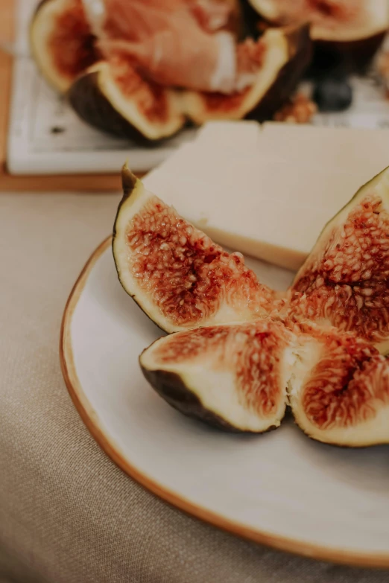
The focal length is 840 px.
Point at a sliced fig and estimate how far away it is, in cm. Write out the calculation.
Position in the image: (179, 267)
Opposite edges: (117, 215), (251, 319)
Apparent size = √((251 − 117)² + (319 − 215)²) = 170 px
Actual size ≈ 4.1 cm
Distance = focal length × actual size / apparent size = 840 × 4.1 / 170 = 20.3 cm
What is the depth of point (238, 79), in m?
0.27
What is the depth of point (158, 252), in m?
0.21
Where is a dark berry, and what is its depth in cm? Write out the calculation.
Position in the image: (332, 94)
Opposite edges: (313, 96), (352, 94)
Apparent size = √((352 − 313)² + (96 − 94)²) = 39 px
Actual size ≈ 1.3 cm
Distance = focal length × actual size / apparent size = 840 × 1.3 / 39 = 28.0 cm
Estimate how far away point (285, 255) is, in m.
0.22
